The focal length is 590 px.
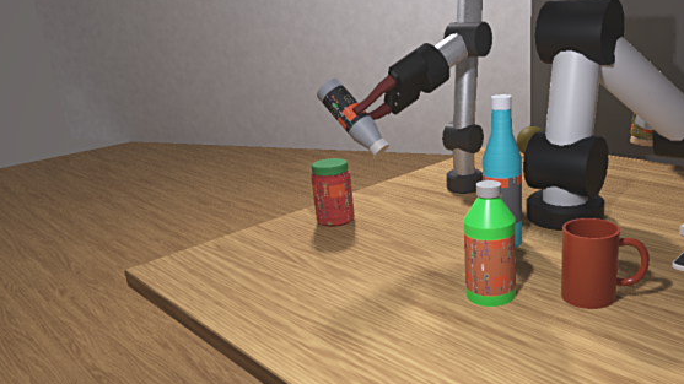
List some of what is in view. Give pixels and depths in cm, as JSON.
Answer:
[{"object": "jar", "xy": [332, 192], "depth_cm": 103.8}, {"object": "bottle", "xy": [349, 118], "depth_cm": 91.6}, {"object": "mug", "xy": [594, 263], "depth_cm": 67.7}]

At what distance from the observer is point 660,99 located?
945mm

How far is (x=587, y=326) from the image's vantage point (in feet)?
2.166

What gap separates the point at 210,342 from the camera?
2.558 ft

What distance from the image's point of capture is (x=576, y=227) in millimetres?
731

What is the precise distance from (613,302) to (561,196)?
27.4 cm

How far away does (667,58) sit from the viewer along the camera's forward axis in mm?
1285

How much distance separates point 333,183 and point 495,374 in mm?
511

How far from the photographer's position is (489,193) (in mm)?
704

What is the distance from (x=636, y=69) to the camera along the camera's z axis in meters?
0.918

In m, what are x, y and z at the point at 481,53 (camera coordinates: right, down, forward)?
(0.230, -0.228, 0.965)

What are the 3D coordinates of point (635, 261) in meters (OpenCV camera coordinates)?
(0.418, 0.100, 0.800)

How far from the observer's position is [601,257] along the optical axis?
2.209 feet
